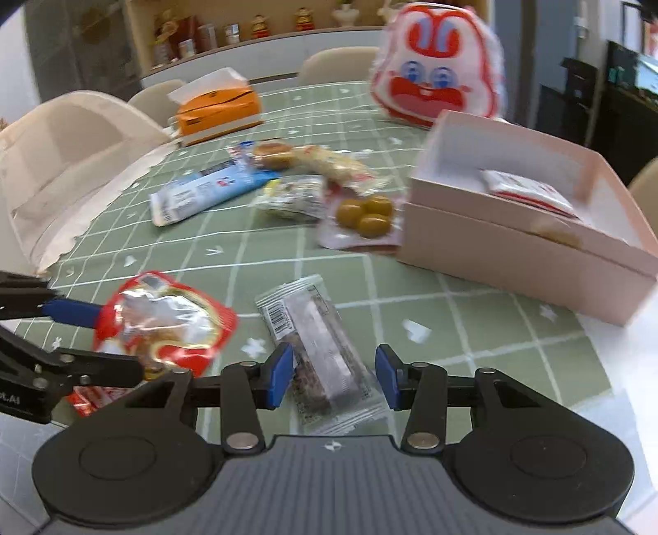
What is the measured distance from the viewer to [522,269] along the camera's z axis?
174mm

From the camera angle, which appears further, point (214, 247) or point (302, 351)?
point (214, 247)

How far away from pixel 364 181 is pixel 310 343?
0.174 m

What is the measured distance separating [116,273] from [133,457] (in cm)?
26.5

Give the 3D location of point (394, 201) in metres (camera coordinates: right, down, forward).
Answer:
(0.057, -0.072, 0.277)

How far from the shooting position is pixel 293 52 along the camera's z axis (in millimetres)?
1061

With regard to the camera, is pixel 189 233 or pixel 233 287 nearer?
pixel 233 287

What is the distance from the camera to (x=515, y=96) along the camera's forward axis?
7.325 ft

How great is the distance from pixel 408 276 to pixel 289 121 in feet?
1.371

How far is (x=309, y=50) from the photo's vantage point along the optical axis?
41.56 inches

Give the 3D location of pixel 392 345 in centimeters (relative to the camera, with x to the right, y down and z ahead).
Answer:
(3.4, 3.8, 17.2)

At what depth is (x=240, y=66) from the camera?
1.092 meters

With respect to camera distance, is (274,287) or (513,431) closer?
(513,431)

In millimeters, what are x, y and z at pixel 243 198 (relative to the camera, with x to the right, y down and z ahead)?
(-96, -85, 310)

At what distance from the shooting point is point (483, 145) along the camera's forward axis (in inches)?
11.52

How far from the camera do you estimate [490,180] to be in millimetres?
254

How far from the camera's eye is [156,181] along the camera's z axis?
387 millimetres

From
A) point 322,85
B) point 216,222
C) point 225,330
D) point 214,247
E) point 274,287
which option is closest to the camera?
point 225,330

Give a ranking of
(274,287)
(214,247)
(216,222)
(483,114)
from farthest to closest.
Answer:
1. (483,114)
2. (216,222)
3. (214,247)
4. (274,287)

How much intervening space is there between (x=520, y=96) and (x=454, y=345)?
3.226 metres

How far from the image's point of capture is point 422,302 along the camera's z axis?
19.2 centimetres

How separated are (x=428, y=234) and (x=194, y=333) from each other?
0.528 feet

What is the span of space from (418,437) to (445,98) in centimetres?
45.4
